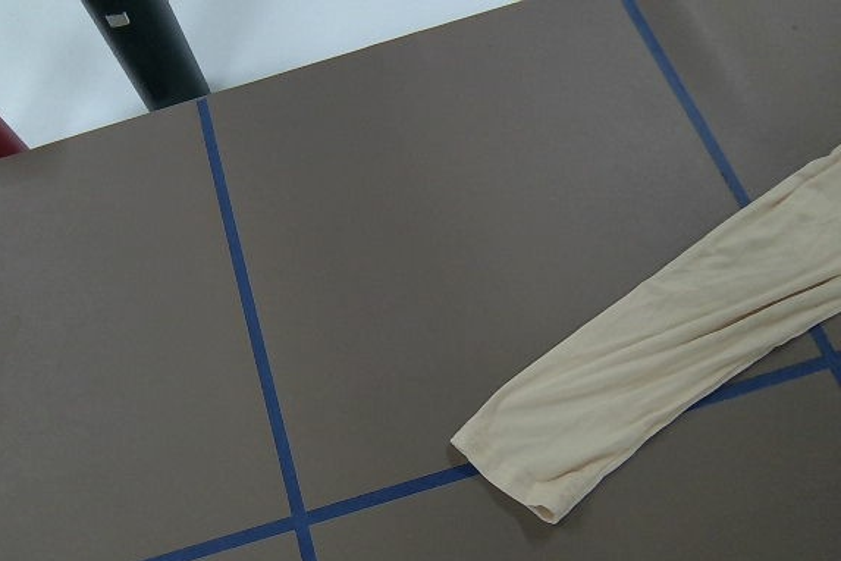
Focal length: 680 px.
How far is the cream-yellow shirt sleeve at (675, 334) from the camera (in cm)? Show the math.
Actual size ≈ 9.0 cm
Opposite edges: (639, 285), (715, 388)
Size in the image = sqrt((715 - 639)^2 + (388 - 285)^2) = 128 px
Distance from the camera = focal length * actual size / size in the image = 680 * 9.0 / 128 = 47.8 cm
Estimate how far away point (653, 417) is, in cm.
47.3
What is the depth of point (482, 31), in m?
0.593
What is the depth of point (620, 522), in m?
0.457
